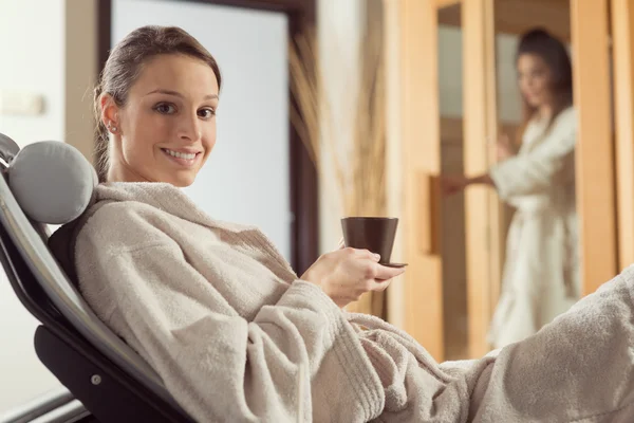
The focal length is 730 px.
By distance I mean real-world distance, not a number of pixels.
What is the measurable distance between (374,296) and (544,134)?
1.20 metres

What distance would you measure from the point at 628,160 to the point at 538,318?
2.36 ft

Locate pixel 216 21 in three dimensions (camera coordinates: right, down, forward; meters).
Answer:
(-0.55, -1.04, 4.00)

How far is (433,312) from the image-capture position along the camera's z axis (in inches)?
132

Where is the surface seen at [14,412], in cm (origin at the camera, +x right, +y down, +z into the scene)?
(-57, 38, 137)

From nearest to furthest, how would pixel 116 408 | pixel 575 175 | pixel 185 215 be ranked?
1. pixel 116 408
2. pixel 185 215
3. pixel 575 175

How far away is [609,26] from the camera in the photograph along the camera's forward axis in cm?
282

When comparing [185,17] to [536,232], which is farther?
[185,17]

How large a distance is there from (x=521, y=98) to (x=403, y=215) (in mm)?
762

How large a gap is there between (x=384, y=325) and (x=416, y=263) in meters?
2.07

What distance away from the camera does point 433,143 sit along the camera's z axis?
3344mm

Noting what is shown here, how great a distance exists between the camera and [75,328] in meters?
1.01

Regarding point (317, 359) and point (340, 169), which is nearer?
point (317, 359)

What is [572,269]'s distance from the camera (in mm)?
2863

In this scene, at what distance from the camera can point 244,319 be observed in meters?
1.00

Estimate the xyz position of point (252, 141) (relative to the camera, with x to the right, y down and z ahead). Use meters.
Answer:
(-0.36, -0.39, 4.09)

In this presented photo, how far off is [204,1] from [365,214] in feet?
4.68

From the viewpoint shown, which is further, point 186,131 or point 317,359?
point 186,131

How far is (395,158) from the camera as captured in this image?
3.51m

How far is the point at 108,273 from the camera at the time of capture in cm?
102

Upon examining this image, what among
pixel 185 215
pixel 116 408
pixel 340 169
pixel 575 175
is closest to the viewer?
pixel 116 408

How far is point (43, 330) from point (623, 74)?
2379 millimetres

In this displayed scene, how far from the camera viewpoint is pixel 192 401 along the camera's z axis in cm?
93
